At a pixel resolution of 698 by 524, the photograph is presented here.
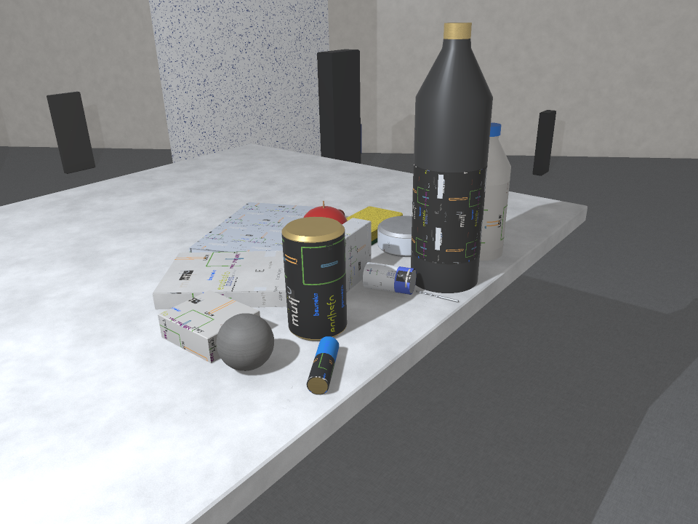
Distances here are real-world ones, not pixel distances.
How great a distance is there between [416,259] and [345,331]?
5.80 inches

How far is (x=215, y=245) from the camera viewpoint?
0.84m

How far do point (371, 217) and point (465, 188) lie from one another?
0.853 ft

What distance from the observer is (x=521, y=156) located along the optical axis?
3.89m

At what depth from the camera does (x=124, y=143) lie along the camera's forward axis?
14.147 ft

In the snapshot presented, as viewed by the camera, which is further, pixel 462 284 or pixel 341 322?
pixel 462 284

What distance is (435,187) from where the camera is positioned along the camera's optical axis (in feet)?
2.18

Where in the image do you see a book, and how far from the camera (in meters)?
[225,278], 0.715 meters

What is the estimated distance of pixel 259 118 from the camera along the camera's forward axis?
2300mm

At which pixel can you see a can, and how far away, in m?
[315, 277], 0.583 m

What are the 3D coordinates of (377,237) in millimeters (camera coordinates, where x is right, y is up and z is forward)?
(43, 36, 846)

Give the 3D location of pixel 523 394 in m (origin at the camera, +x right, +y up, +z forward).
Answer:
(0.471, -0.357, 1.544)

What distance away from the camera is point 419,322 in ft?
2.13

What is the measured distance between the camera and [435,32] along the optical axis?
367.0 centimetres

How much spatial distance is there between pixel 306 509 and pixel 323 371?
0.80 m

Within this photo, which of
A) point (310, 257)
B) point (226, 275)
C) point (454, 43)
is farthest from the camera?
point (226, 275)

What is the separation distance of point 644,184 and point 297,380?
325.2cm

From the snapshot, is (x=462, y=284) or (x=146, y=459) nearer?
(x=146, y=459)

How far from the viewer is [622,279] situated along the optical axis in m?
2.16
